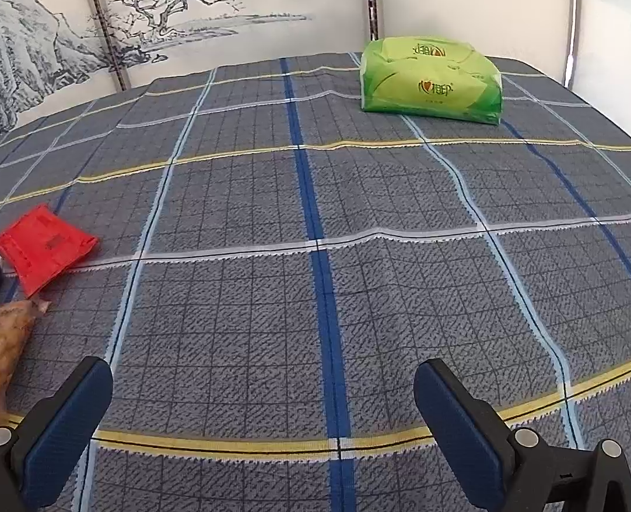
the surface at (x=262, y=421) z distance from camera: 5 in.
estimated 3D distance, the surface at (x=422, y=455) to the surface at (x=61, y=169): 15 in.
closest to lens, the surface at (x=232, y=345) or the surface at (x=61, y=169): The surface at (x=232, y=345).
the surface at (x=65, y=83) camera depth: 21 in.
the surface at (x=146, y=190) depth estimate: 10 in.
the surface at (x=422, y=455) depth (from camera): 5 in.
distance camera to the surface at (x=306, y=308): 7 in.
